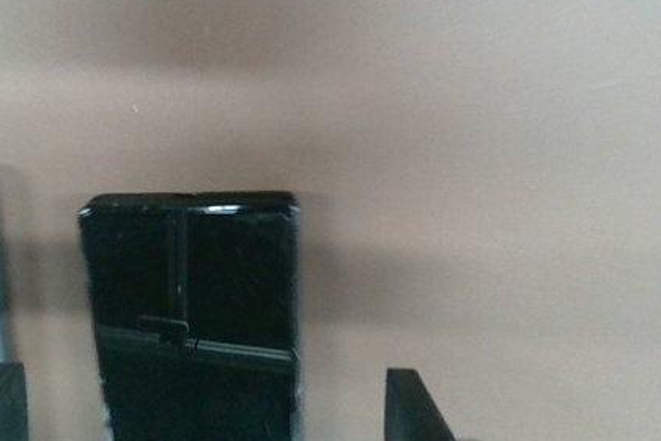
lateral offset of the phone near (191, 271) from the gripper fingers? Give it in cm. Number only. Count right as positive. -0.8
What's the remaining forward stroke to the phone near (191, 271)? Give it in cm. Number only. 2.8
